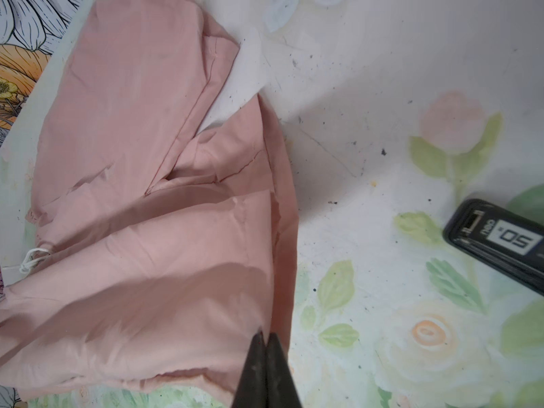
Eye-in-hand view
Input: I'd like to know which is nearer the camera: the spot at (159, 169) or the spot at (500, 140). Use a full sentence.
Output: The spot at (159, 169) and the spot at (500, 140) differ in depth, and the closer of them is the spot at (500, 140).
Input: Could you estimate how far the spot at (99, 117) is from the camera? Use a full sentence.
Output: The camera sees the spot at (99, 117) at a depth of 34.7 cm.
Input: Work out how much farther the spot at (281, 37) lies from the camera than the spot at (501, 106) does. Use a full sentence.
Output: The range offset of the spot at (281, 37) beyond the spot at (501, 106) is 7.2 cm.
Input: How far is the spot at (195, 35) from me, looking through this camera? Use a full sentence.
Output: Looking through the camera, the spot at (195, 35) is about 26.6 cm away.
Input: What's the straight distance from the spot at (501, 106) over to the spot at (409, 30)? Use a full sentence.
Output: Taking depth into account, the spot at (501, 106) and the spot at (409, 30) are 9.0 cm apart.
